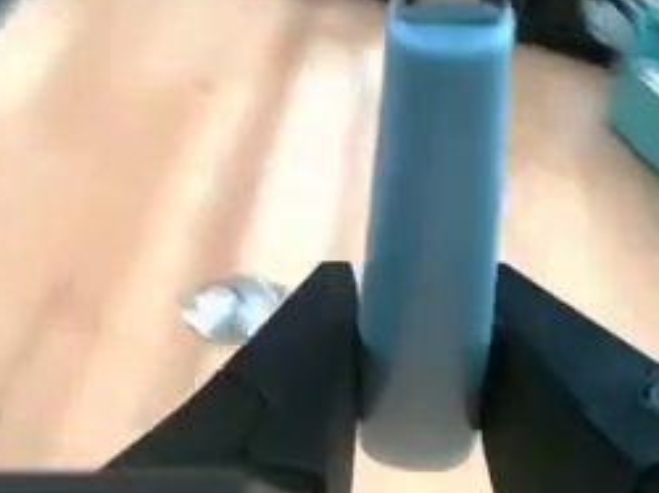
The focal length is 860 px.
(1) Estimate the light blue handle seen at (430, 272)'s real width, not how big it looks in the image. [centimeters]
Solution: 1.2
